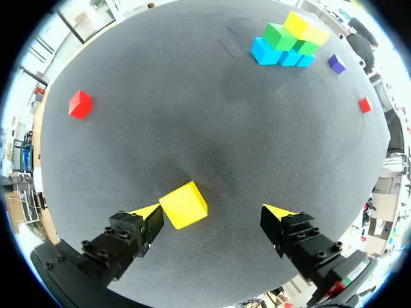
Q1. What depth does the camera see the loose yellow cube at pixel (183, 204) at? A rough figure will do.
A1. 0.10 m

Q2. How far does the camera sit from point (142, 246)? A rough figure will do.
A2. 0.06 m

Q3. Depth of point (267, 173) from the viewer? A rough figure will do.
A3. 0.13 m

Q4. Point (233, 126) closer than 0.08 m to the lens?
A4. no

